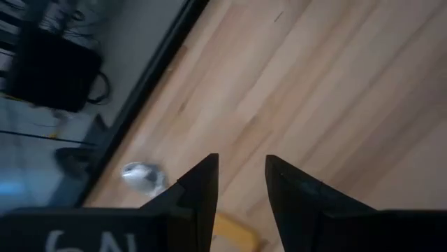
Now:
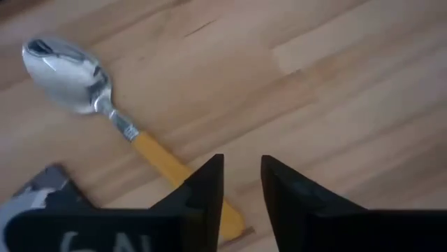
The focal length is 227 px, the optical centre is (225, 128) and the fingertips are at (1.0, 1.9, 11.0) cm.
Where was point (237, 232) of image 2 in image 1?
[252, 248]
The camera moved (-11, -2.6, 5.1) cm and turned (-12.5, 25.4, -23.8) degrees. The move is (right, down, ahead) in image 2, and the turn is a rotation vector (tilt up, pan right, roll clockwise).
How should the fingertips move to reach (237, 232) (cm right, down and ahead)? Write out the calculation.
In image 1: (252, 248)
Lens distortion: small
Without the rotation = (252, 248) rotated by (12.5, -25.4, 23.8) degrees = (111, 178)
Disparity in x = 111 − 237 = -126 px
Pixels from centre = 111 − 225 = -114 px
Depth = (focal length × move right − pixels from centre × move ahead) / disparity = (227 × (-11) − (-114) × 5.1) / (-126) = (-2497 − (-581.4)) / (-126) = -1915.6 / (-126) = 15.2 cm
Right of the camera = (x − centre x) × depth / focal length = (237 − 225) × 15.2 / 227 = 0.8 cm
Down from the camera = (y − centre y) × depth / focal length = (232 − 128) × 15.2 / 227 = 7.0 cm
From the fingertips = (right, down, depth) − fingertips = (0.8, 7.0, 15.2) − (1.0, 1.9, 11.0) = (-0.2, 5.1, 4.2) cm
Between the fingers? no
